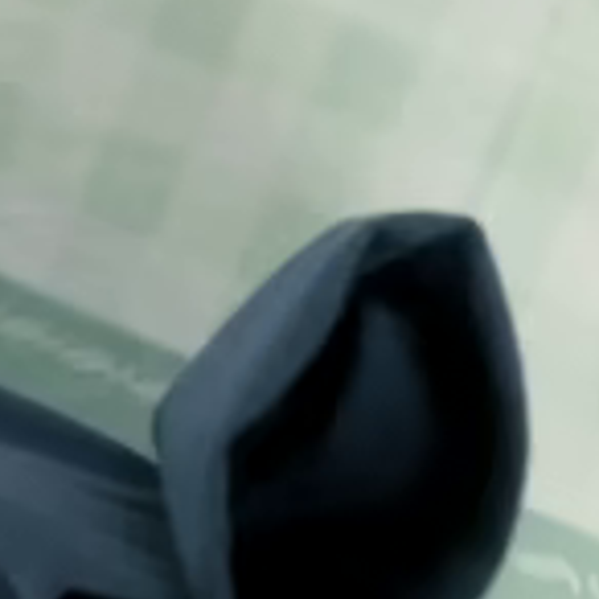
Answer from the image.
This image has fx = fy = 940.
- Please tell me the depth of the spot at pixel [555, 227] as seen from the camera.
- approximately 15.6 inches
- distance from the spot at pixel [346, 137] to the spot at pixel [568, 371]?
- approximately 5.2 inches
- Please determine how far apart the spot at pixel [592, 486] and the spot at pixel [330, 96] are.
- approximately 7.6 inches
